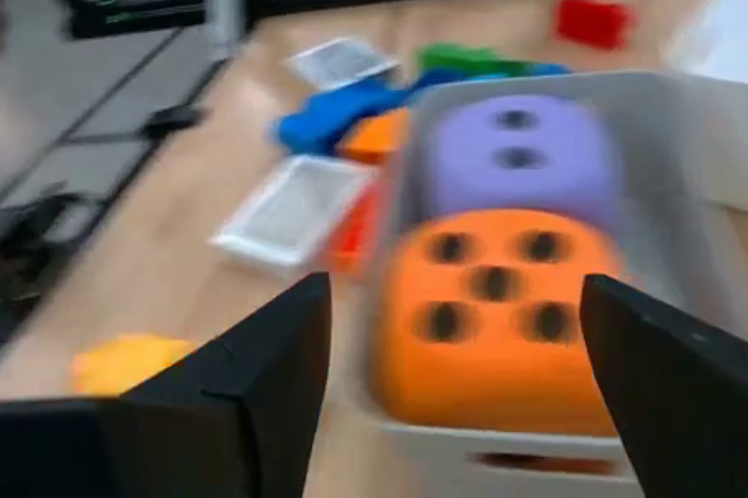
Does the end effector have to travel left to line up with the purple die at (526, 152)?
no
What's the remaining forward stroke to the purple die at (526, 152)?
0.124 meters
